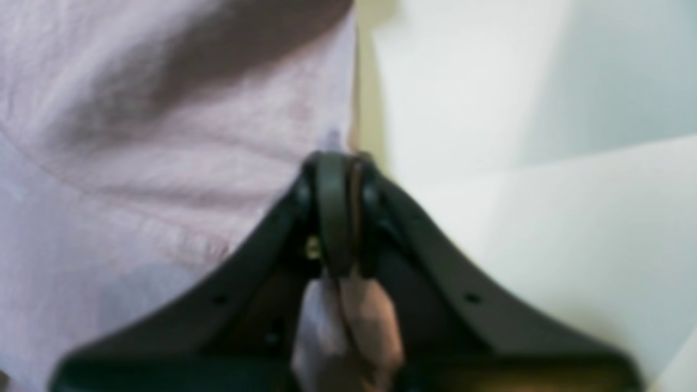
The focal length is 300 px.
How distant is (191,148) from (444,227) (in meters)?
0.11

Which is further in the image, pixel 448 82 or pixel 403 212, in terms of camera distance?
pixel 448 82

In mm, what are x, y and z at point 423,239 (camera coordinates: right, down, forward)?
(18, 11, 74)

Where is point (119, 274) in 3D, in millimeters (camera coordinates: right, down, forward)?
(-95, 32, 122)

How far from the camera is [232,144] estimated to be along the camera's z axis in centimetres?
12.1

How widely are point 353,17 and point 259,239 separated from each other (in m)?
0.09

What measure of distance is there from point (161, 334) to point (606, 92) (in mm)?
165

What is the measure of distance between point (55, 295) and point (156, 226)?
0.168ft

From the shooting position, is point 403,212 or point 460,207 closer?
point 403,212

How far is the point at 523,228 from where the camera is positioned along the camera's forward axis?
124 millimetres

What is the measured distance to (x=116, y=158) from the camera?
0.395 ft

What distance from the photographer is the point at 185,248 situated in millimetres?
121

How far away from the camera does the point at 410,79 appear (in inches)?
4.60

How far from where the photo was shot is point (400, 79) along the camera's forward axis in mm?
117

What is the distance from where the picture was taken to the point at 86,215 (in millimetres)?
121

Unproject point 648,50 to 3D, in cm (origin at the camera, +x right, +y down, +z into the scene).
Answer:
(12.0, -5.9, 11.8)

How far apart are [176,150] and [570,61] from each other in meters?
0.16

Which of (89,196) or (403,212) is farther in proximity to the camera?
(89,196)

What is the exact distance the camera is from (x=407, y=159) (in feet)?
0.39

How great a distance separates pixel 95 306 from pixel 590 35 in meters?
0.23

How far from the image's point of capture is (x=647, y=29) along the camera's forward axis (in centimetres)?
11.7
